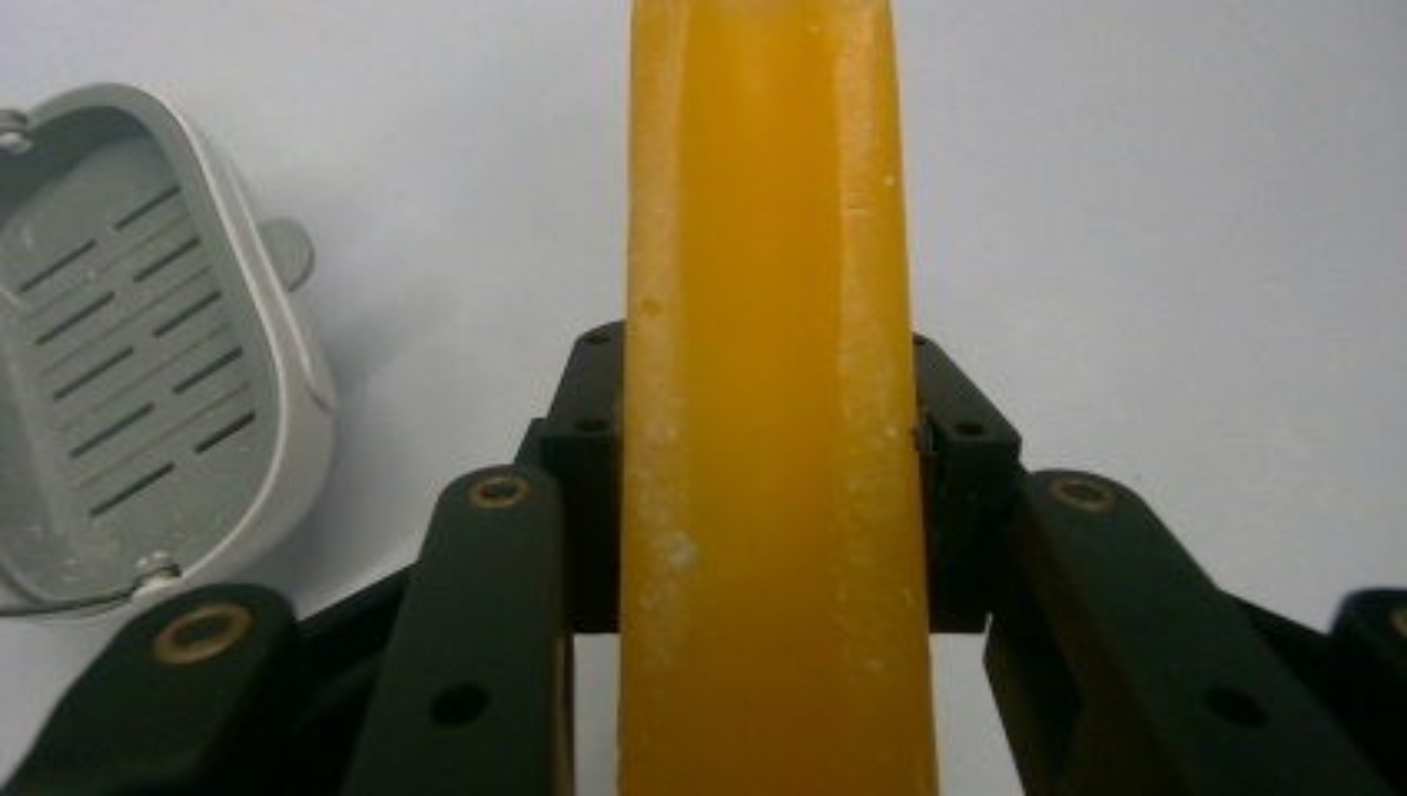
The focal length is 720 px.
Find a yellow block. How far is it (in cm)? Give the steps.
Pixel: (774, 605)
Opposite edges: (625, 398), (914, 398)
Apparent span = 914 − 625 = 289 px
Real span ≈ 3.2 cm
Distance = focal length × real span / apparent span = 720 × 3.2 / 289 = 8.0 cm
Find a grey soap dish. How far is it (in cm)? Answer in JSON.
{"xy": [167, 399], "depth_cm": 17.4}
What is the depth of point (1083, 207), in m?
0.242
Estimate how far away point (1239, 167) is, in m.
0.249
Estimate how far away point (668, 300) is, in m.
0.082
